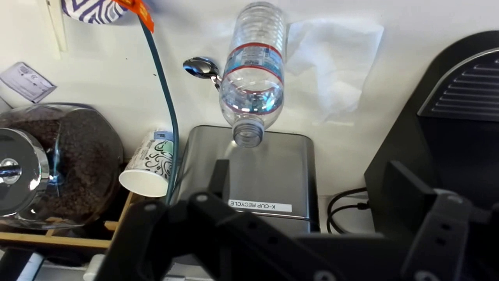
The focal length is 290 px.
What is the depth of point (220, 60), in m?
0.418
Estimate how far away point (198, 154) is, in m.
0.491
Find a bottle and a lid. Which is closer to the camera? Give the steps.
Bottle: pixel (252, 89), depth ≈ 25.8 cm
Lid: pixel (25, 169), depth ≈ 41.0 cm
Depths: 25.8 < 41.0
Closer to the camera: bottle
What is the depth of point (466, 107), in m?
0.393
